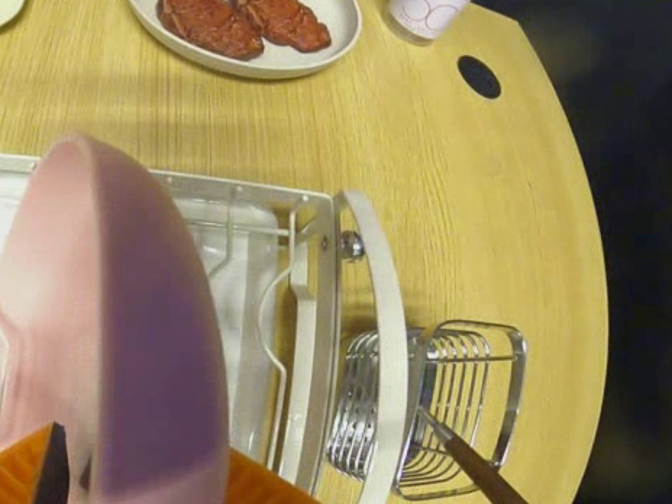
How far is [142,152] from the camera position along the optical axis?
10.58 inches

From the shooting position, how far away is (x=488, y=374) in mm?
330

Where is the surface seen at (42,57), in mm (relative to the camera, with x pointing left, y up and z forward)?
(188, 160, 256)

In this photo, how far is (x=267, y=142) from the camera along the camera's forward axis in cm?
30.6

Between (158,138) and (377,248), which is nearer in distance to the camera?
(377,248)

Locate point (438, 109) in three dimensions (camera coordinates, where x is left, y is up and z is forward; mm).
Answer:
(-97, 130, 384)

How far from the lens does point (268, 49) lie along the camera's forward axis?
325mm

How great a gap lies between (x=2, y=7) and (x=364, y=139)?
0.951ft

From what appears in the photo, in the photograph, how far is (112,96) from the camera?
0.27 meters

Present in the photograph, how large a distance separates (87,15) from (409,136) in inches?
10.49

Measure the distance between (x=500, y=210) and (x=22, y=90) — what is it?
374mm

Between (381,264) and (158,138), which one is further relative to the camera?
(158,138)

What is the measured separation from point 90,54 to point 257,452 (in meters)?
0.32

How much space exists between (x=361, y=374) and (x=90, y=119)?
24.0cm

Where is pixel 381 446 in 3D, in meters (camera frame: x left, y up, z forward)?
(-0.024, -0.081, 0.167)

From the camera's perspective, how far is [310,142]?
0.32 m

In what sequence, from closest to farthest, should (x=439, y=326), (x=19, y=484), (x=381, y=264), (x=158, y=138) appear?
(x=19, y=484) → (x=381, y=264) → (x=158, y=138) → (x=439, y=326)

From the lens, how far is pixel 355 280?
30.2cm

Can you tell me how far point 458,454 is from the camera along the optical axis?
21.6 cm

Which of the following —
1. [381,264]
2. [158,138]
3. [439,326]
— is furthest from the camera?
[439,326]

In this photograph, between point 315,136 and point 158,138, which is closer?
point 158,138

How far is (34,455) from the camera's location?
98mm

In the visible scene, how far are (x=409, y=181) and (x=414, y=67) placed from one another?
0.13 metres
